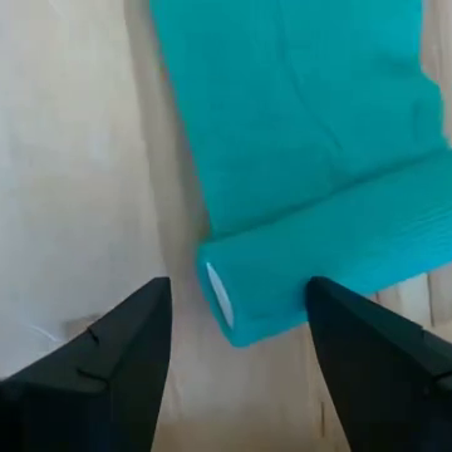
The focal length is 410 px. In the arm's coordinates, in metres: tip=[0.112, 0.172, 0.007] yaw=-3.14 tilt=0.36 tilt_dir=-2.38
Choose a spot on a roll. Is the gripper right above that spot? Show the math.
Roll: at (359, 245)
Going straight down, the gripper lands at: (247, 292)
Error right in the image ≈ 0.031 m
Error up in the image ≈ 0.012 m
Image right, in the arm's axes = (cos(yaw), sin(yaw)) = (cos(-3.14), sin(-3.14)) = (-1.000, -0.002)
Image up, in the arm's axes = (-sin(yaw), cos(yaw)) = (0.002, -1.000)
Move = error right * image right + error up * image up = 0.031 * (-1.000, -0.002) + 0.012 * (0.002, -1.000) = (-0.031, -0.012) m
New position = tip + move = (0.112, 0.172) + (-0.031, -0.012) = (0.081, 0.160) m
Length of the move = sqrt((-0.031)^2 + (-0.012)^2) = 0.033 m
Lined up (within 0.02 m)? 0.033 >= 0.02, so no
